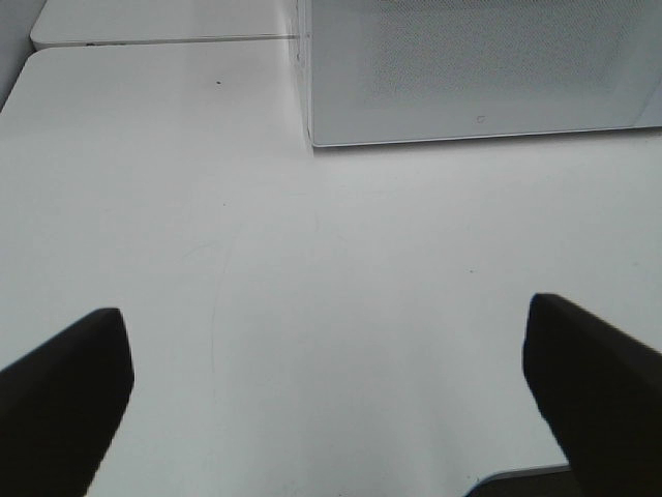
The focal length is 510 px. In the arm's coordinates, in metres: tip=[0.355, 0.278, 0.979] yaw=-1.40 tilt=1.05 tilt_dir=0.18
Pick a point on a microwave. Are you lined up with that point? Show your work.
Microwave: pixel (394, 71)
Spot straight below the gripper: below the picture
Error right in the picture ≈ 0.061 m
Error up in the picture ≈ 0.349 m
Picture right, in the arm's axes = (cos(yaw), sin(yaw)) = (cos(-1.40), sin(-1.40)) = (0.170, -0.985)
Picture up, in the arm's axes = (-sin(yaw), cos(yaw)) = (0.985, 0.170)
Move = error right × picture right + error up × picture up = 0.061 × (0.170, -0.985) + 0.349 × (0.985, 0.170) = (0.354, -0.001) m
Goal = tip + move = (0.355, 0.278) + (0.354, -0.001) = (0.709, 0.277) m
Length of the move = √(0.354² + (-0.001)²) = 0.354 m
Lined up (within 0.02 m)? 0.354 ≥ 0.02, so no
